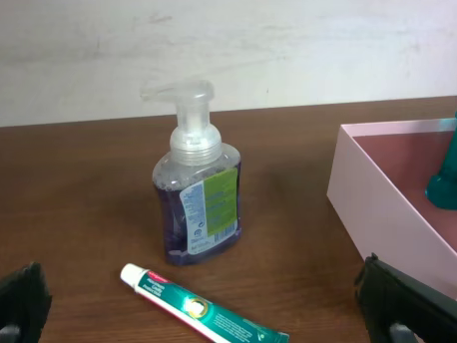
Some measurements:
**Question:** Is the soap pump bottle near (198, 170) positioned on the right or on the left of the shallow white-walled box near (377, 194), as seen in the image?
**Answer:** left

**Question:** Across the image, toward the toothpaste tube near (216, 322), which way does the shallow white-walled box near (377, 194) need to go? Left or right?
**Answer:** left

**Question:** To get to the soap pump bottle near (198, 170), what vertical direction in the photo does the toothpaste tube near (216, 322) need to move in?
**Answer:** up

